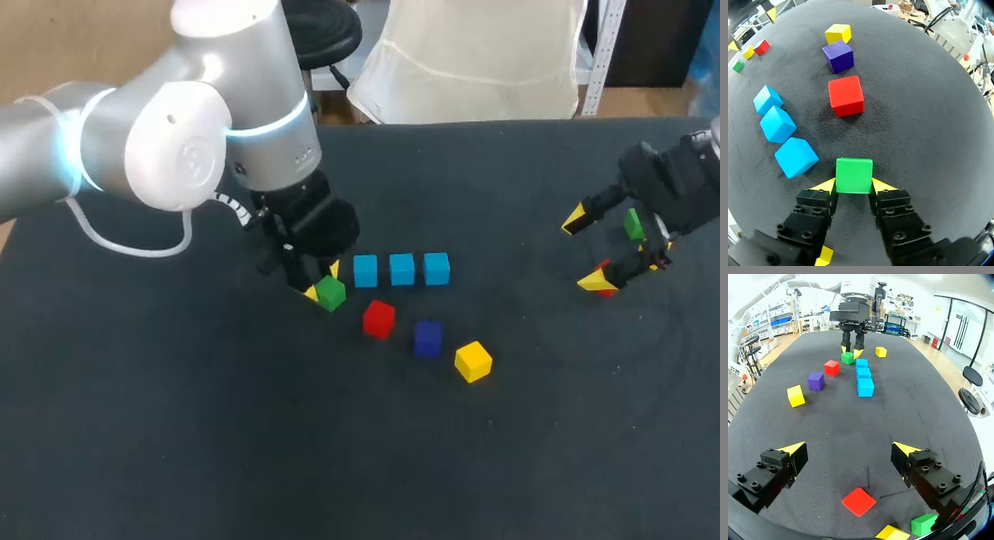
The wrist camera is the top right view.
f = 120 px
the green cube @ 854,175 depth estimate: 9.0 centimetres
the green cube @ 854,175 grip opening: 3.0 centimetres
